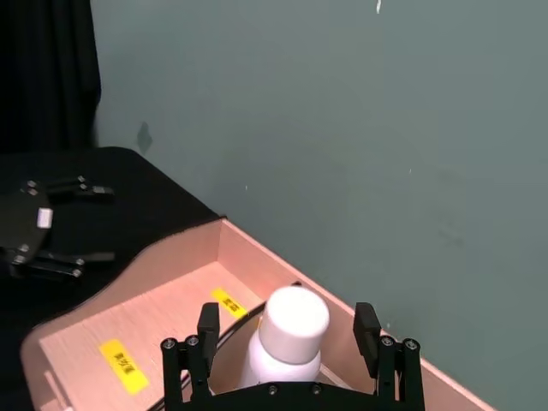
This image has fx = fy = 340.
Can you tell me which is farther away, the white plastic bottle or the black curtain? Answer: The black curtain is deeper.
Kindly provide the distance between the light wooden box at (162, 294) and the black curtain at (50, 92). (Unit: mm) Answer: Around 743 mm.
